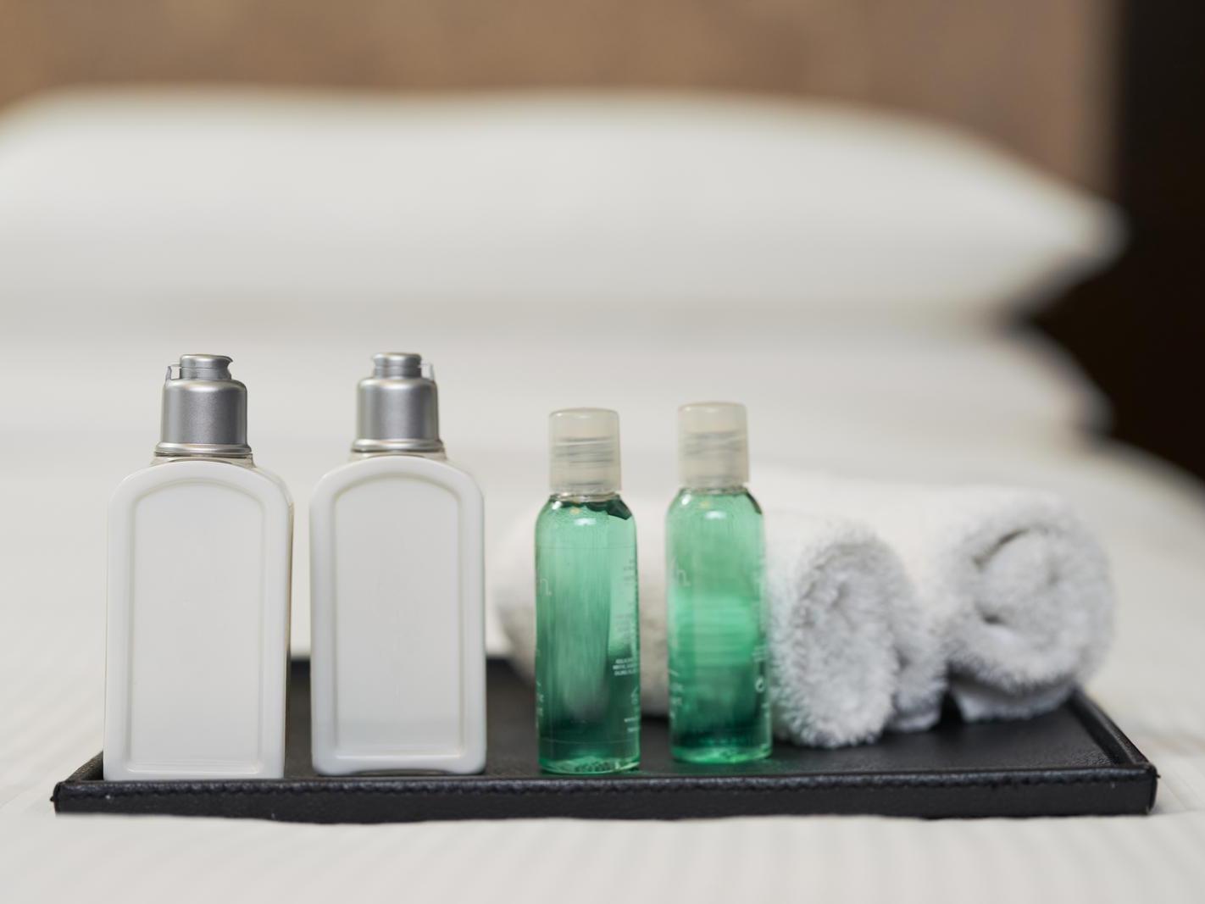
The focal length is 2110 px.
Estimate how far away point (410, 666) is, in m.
0.59
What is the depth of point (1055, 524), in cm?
69.7
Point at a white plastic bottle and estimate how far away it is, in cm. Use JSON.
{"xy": [397, 590], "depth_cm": 59.6}
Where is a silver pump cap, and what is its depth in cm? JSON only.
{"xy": [397, 407], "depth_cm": 59.8}
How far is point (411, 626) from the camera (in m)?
0.59
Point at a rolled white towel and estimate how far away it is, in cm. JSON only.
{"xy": [811, 626], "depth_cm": 64.1}
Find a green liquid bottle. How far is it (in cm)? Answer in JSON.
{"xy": [716, 596], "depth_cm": 62.0}
